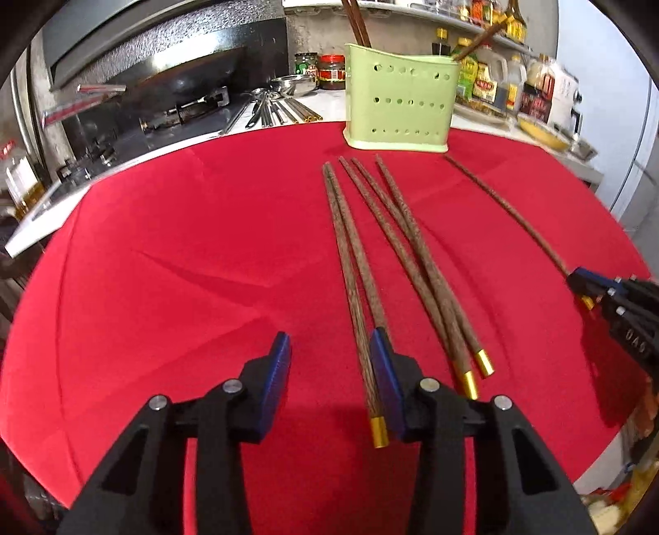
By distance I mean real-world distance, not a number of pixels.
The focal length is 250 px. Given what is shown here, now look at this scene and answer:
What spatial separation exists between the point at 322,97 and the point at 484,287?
603mm

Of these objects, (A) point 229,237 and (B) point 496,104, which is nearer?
(A) point 229,237

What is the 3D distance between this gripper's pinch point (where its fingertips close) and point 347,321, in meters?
0.019

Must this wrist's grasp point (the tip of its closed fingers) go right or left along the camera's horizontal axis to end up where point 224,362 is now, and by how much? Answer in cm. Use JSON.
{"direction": "left", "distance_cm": 5.8}

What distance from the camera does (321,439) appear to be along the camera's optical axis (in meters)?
0.103

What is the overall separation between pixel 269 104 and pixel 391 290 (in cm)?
55.9

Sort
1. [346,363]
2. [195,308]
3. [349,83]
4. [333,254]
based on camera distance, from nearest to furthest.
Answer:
1. [346,363]
2. [195,308]
3. [333,254]
4. [349,83]

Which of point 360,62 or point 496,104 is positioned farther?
point 496,104

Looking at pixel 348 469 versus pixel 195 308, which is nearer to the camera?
pixel 348 469

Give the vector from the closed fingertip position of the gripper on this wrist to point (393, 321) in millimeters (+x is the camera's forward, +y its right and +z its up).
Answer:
(11, 37, 9)

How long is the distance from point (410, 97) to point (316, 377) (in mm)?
301

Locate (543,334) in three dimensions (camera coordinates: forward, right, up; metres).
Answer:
(0.127, 0.151, -0.040)

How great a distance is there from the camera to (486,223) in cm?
19.6

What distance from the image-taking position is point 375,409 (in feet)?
0.360

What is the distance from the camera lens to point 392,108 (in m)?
0.244

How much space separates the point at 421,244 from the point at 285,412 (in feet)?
0.452

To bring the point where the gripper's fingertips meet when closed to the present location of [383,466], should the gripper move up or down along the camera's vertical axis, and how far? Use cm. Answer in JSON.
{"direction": "down", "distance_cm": 5.4}

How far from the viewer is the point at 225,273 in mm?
167

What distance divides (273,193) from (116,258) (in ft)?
0.562

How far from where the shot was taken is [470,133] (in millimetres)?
356

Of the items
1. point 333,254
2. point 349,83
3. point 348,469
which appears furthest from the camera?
point 349,83

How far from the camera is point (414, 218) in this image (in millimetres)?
198

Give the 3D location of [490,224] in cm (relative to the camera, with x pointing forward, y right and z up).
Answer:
(19.5, 14.8, 4.8)

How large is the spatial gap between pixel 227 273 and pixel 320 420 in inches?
4.47

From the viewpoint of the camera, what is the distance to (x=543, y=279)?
0.509 ft

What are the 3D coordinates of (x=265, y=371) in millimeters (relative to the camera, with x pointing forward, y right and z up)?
(88, -24, -35)

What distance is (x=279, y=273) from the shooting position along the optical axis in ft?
0.544
